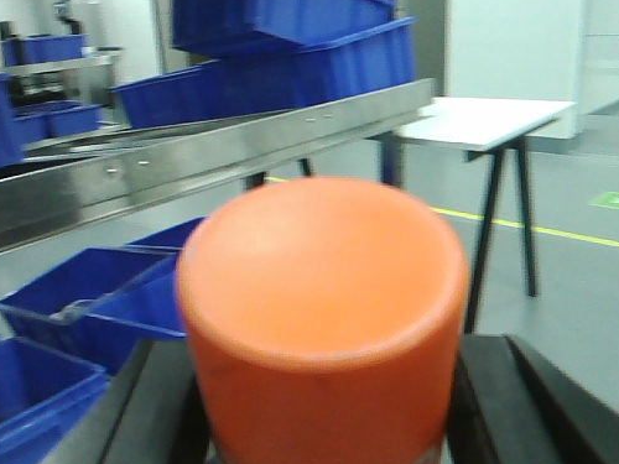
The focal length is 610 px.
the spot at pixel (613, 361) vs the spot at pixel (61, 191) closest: The spot at pixel (61, 191)
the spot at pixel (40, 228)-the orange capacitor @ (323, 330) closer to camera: The orange capacitor @ (323, 330)
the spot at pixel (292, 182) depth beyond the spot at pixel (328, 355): 0.027 m
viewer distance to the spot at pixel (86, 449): 0.084 m
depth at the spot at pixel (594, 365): 2.209 m
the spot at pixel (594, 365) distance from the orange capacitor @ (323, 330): 2.416 m
